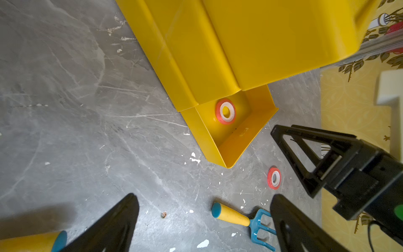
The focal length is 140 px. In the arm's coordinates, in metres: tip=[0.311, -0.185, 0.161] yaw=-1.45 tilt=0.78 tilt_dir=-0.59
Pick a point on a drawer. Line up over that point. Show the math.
Drawer: pixel (244, 111)
Going straight down, the gripper lands at: (149, 163)
Gap right in the image ≈ 0.221 m
Gap up in the image ≈ 0.097 m
Image right, in the arm's axes = (cos(yaw), sin(yaw)) = (cos(-1.45), sin(-1.45)) = (0.121, -0.993)
Image up, in the arm's axes = (-sin(yaw), cos(yaw)) = (0.993, 0.121)
Move = gap right × image right + gap up × image up = 0.221 × (0.121, -0.993) + 0.097 × (0.993, 0.121) = (0.123, -0.208) m
Goal = tip + move = (0.311, -0.185) + (0.123, -0.208) = (0.434, -0.393) m
Distance to move = √(0.123² + (-0.208)²) = 0.242 m
Lined up before moving (within 0.02 m)? 0.242 ≥ 0.02, so no
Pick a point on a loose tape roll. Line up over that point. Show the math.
Loose tape roll: pixel (270, 178)
Going straight down, the gripper lands at: (149, 163)
Gap right in the image ≈ 0.316 m
Gap up in the image ≈ -0.070 m
Image right, in the arm's axes = (cos(yaw), sin(yaw)) = (cos(-1.45), sin(-1.45)) = (0.121, -0.993)
Image up, in the arm's axes = (-sin(yaw), cos(yaw)) = (0.993, 0.121)
Move = gap right × image right + gap up × image up = 0.316 × (0.121, -0.993) + (-0.070) × (0.993, 0.121) = (-0.031, -0.322) m
Goal = tip + move = (0.311, -0.185) + (-0.031, -0.322) = (0.280, -0.507) m
Distance to move = √((-0.031)² + (-0.322)²) = 0.323 m
Lined up before moving (within 0.02 m)? 0.323 ≥ 0.02, so no
